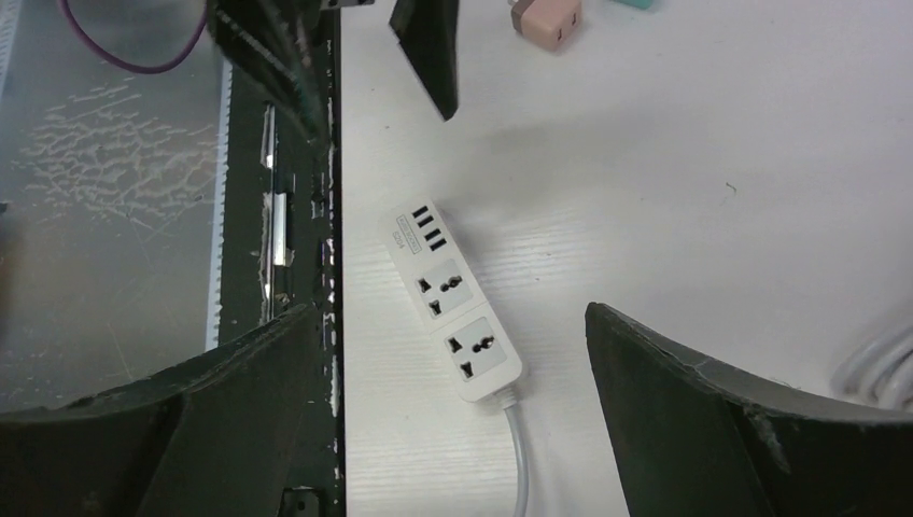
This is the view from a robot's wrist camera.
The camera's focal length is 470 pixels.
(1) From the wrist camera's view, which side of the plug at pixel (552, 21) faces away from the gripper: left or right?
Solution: right
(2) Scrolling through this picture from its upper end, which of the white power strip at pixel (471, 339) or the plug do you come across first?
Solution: the plug
